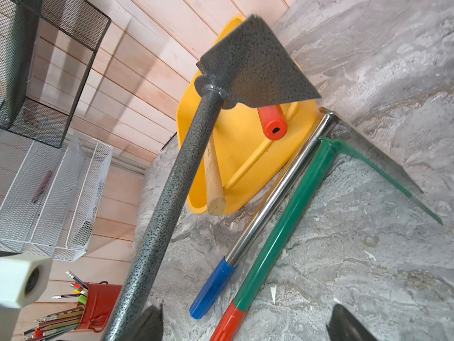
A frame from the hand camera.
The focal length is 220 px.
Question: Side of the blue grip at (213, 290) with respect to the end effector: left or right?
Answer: left

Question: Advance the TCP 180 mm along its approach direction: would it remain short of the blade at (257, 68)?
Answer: no

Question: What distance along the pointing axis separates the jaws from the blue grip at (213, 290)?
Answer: around 184 mm

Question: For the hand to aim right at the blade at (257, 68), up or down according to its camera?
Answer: up

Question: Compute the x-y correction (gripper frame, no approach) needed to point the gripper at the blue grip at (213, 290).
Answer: 55 mm to the left, 195 mm down

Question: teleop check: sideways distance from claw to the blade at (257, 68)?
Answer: 7 mm to the right

